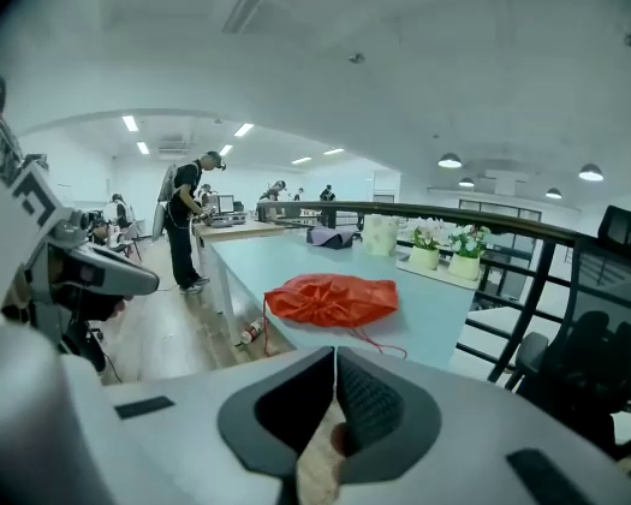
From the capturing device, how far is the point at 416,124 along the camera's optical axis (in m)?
3.32

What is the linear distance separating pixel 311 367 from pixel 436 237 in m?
0.62

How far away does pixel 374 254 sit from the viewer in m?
0.84

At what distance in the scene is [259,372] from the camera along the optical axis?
7.2 cm

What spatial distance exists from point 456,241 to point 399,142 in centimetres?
442.3

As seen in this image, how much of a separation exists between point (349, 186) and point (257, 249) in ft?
17.89

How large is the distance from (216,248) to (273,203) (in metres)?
1.47

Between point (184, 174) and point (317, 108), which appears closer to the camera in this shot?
point (184, 174)

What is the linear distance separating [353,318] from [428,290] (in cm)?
33.8

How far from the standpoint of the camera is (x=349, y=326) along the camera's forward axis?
28.5 centimetres

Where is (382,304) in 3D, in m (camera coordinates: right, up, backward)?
(0.112, -0.088, -0.283)

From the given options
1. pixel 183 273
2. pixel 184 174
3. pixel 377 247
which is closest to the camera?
pixel 377 247

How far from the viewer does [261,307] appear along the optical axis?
1.361ft

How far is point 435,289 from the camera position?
0.47m

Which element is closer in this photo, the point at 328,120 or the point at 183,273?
the point at 183,273

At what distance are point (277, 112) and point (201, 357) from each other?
2946mm

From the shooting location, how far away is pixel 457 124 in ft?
9.33

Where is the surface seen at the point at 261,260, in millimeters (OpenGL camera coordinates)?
(-221, -31, -735)

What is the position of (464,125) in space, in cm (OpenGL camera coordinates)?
(321.7, 293.9, -277.5)

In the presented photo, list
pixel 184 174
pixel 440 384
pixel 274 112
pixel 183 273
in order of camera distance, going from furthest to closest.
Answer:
pixel 274 112
pixel 183 273
pixel 184 174
pixel 440 384

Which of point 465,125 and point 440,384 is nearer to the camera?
point 440,384

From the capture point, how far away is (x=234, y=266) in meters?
0.66

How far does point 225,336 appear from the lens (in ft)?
4.29
